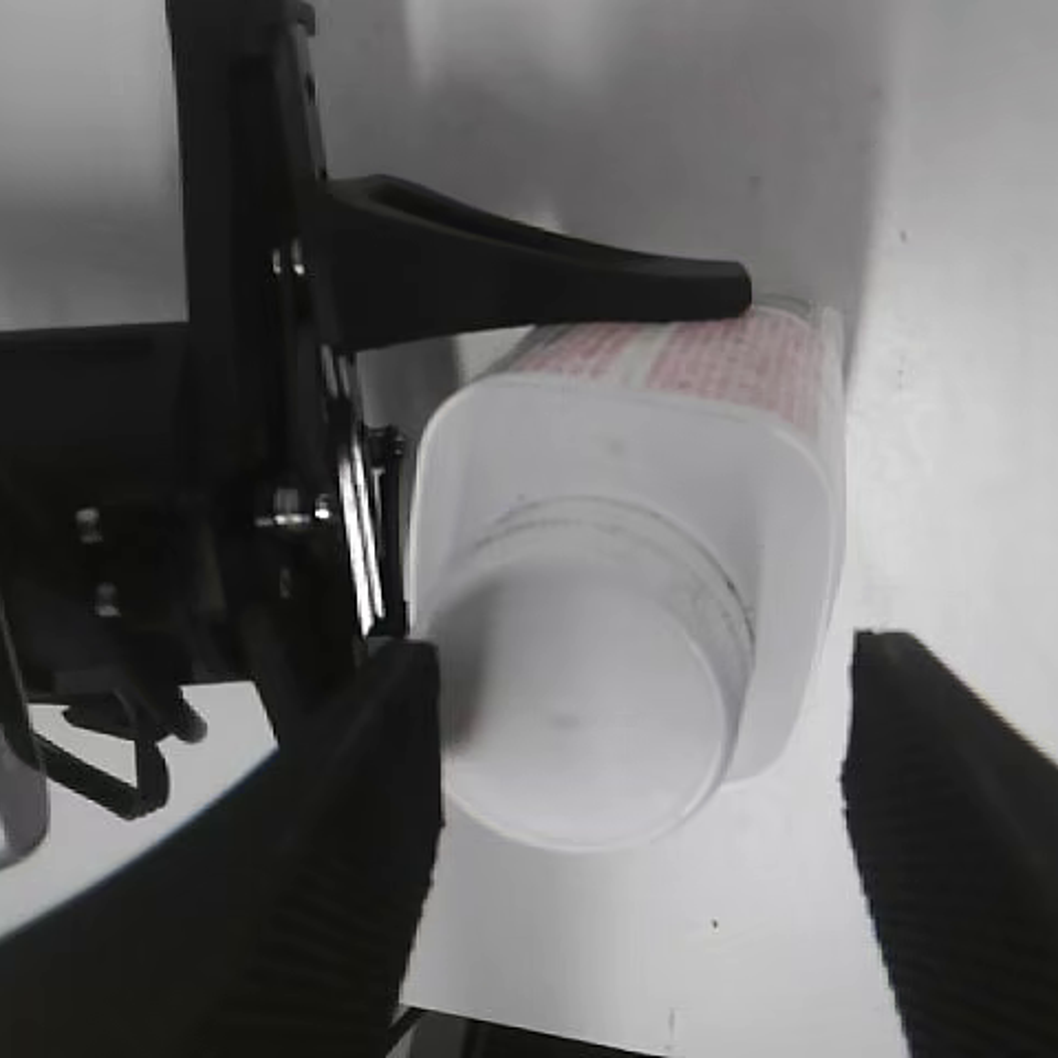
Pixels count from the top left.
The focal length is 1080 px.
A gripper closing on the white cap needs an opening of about 3.4 cm.
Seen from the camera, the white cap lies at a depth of 10.9 cm.
